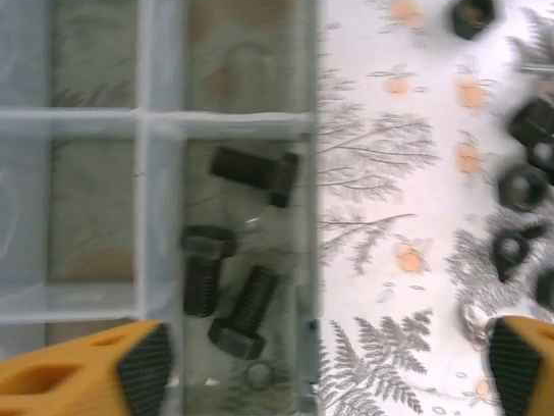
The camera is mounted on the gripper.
(1) Using column numbers that increase to the right, is the column of the black screw seen at (234, 335) the smaller number compared with the black nut seen at (474, 10)?
Solution: yes
(2) Suppose the picture is shown in a mirror. Does the black nut seen at (474, 10) then appear on the left?
Solution: yes
